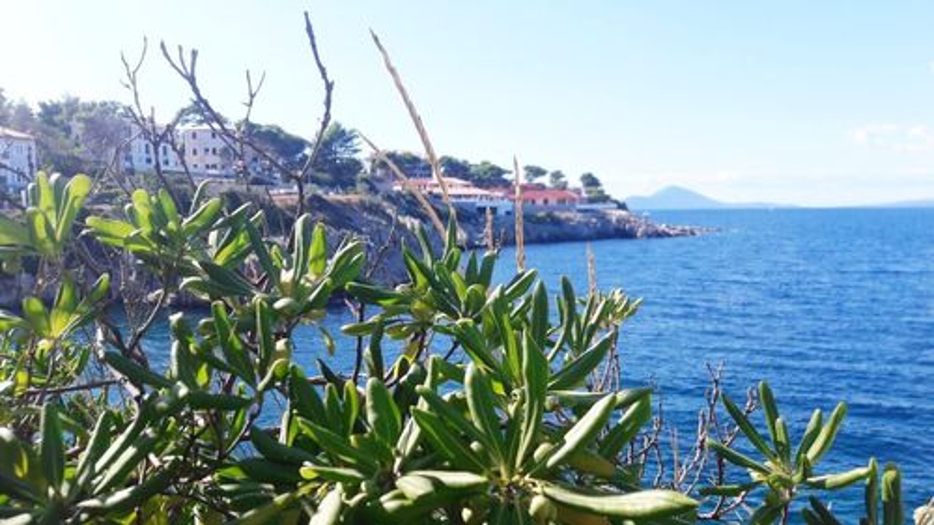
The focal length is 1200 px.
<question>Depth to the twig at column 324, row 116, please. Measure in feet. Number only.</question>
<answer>4.1</answer>
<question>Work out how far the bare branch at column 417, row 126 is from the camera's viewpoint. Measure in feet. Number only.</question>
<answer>4.0</answer>
